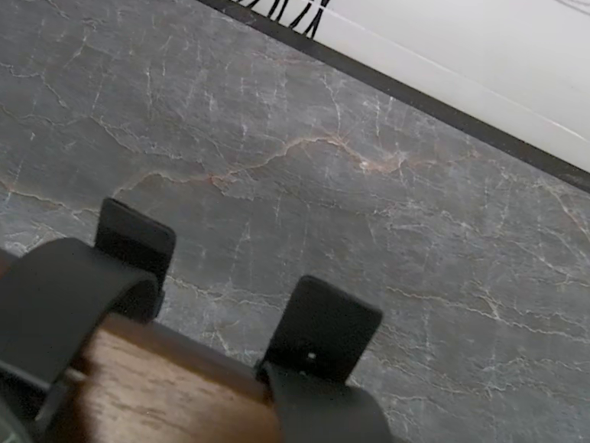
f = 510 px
<question>what depth is point (124,27) at
Options: 0.657 m | 1.247 m | 0.346 m | 2.368 m</question>
<answer>0.346 m</answer>
<question>Need depth of point (381,352) from the camera.
Options: 0.280 m | 0.612 m | 1.337 m | 0.128 m</question>
<answer>0.280 m</answer>
<question>please estimate depth for point (247,258)
Options: 1.345 m | 0.624 m | 0.289 m</question>
<answer>0.289 m</answer>
<question>What distance separates point (93,350) from the camera?
Options: 0.180 m | 0.029 m | 0.098 m | 0.053 m</question>
<answer>0.098 m</answer>
<question>How long would a straight line from point (381,352) to point (316,141) be?
Options: 0.133 m | 0.237 m</question>
<answer>0.133 m</answer>
<question>Give me the range from the camera to point (575,415).
Options: 0.286 m | 0.542 m | 1.029 m</question>
<answer>0.286 m</answer>
<question>Find the depth of point (492,346).
Options: 0.159 m | 0.085 m | 0.550 m | 0.295 m</question>
<answer>0.295 m</answer>
<question>What's the distance between point (124,27) and point (575,415)?
Options: 0.040 m | 0.083 m | 0.354 m | 0.172 m</question>
<answer>0.354 m</answer>
